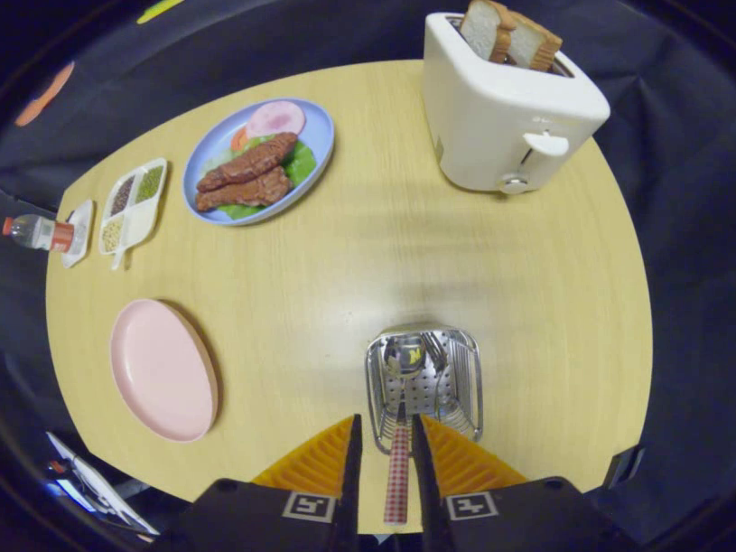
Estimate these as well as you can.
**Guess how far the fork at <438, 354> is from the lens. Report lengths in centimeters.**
approximately 26.1 cm

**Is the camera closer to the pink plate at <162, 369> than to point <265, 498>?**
nope

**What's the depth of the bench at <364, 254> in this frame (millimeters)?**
approximately 306 mm

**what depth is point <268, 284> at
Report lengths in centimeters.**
approximately 31.3 cm

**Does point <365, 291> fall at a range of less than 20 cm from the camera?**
nope

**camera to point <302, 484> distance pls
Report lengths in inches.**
approximately 2.8 in

